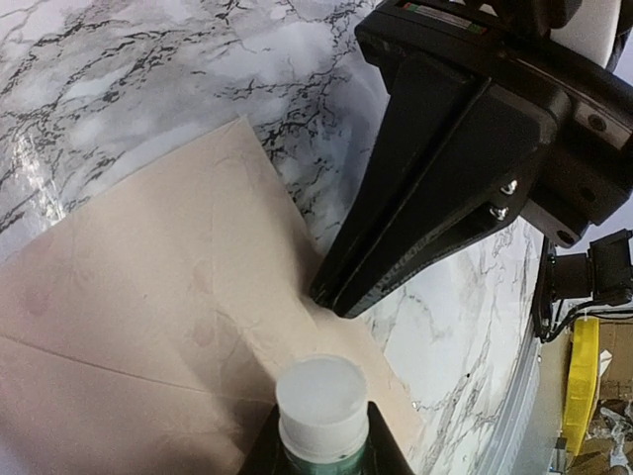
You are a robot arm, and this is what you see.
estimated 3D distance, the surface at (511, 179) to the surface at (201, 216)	83 millimeters
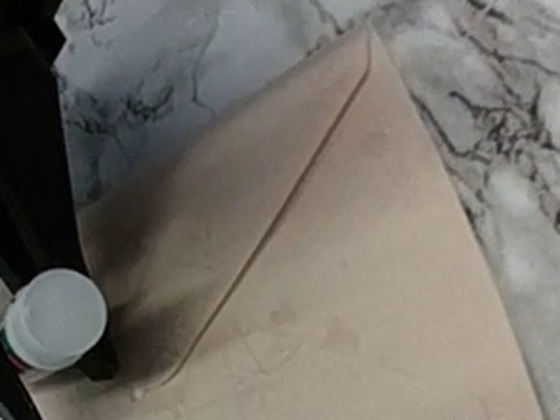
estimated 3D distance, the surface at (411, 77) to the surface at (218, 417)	89 millimeters
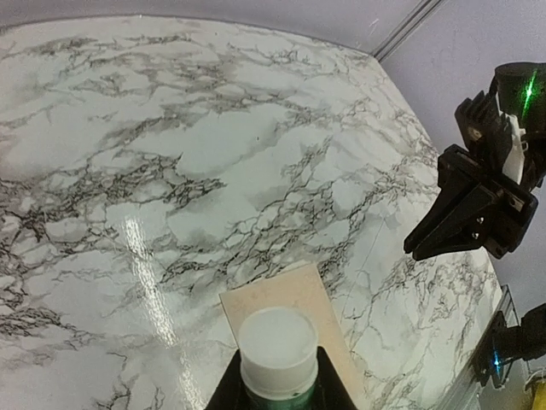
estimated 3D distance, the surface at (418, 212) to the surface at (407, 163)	104 millimeters
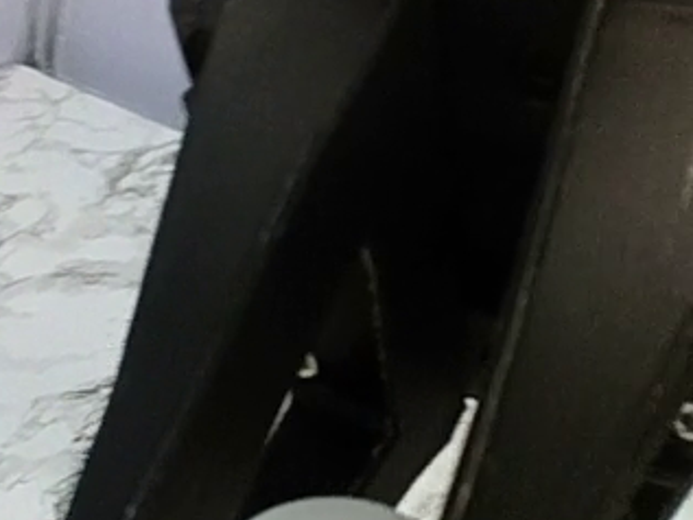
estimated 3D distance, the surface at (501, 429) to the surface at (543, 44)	42 millimeters
